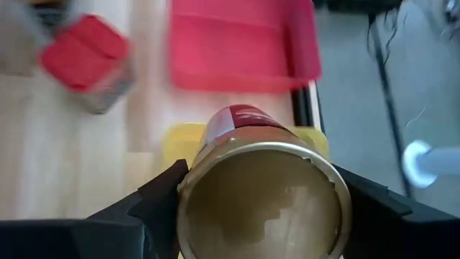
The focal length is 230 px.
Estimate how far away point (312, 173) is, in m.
0.079
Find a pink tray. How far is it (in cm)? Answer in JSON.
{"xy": [243, 45], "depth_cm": 34.2}
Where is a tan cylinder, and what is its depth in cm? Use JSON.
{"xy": [266, 201], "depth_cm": 8.2}
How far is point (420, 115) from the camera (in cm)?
172.2
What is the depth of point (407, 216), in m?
0.058
